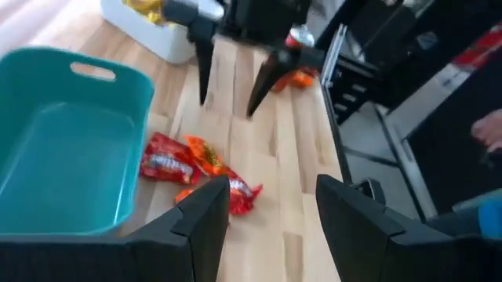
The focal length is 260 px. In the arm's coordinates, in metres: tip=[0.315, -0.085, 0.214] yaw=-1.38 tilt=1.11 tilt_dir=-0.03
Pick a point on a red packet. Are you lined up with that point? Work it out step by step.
Red packet: pixel (168, 164)
Where the gripper would land if lowered straight down: below the image
Gap right in the image ≈ -0.043 m
Gap up in the image ≈ 0.139 m
Image right, in the arm's axes = (cos(yaw), sin(yaw)) = (cos(-1.38), sin(-1.38)) = (0.190, -0.982)
Image up, in the arm's axes = (-sin(yaw), cos(yaw)) = (0.982, 0.190)
Move = gap right × image right + gap up × image up = -0.043 × (0.190, -0.982) + 0.139 × (0.982, 0.190) = (0.128, 0.069) m
Target = tip + move = (0.315, -0.085) + (0.128, 0.069) = (0.443, -0.016) m
Length of the move = √(0.128² + 0.069²) = 0.145 m
Lined up (within 0.02 m)? 0.145 ≥ 0.02, so no
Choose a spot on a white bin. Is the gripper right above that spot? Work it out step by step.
White bin: pixel (165, 39)
Where the gripper would land if lowered straight down: below the image
Gap right in the image ≈ -0.101 m
Gap up in the image ≈ 0.348 m
Image right, in the arm's axes = (cos(yaw), sin(yaw)) = (cos(-1.38), sin(-1.38)) = (0.190, -0.982)
Image up, in the arm's axes = (-sin(yaw), cos(yaw)) = (0.982, 0.190)
Move = gap right × image right + gap up × image up = -0.101 × (0.190, -0.982) + 0.348 × (0.982, 0.190) = (0.323, 0.165) m
Target = tip + move = (0.315, -0.085) + (0.323, 0.165) = (0.638, 0.080) m
Length of the move = √(0.323² + 0.165²) = 0.363 m
Lined up (within 0.02 m)? 0.363 ≥ 0.02, so no
